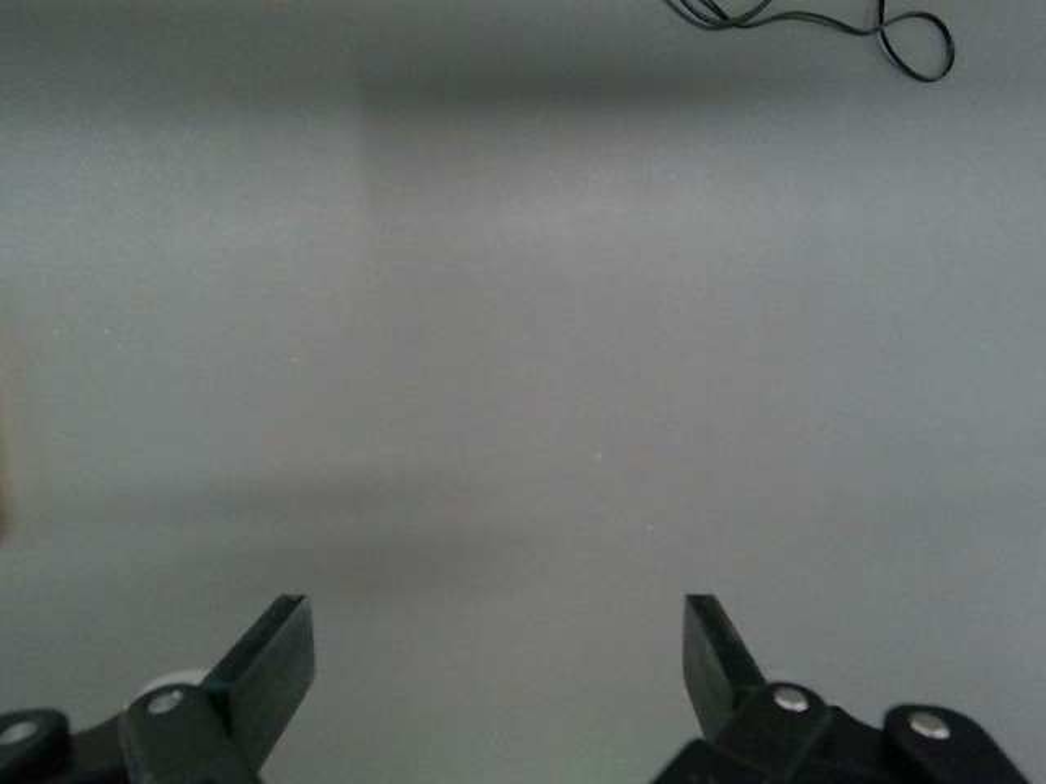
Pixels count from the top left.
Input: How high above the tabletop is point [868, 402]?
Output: about 0mm
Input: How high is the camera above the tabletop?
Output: about 578mm
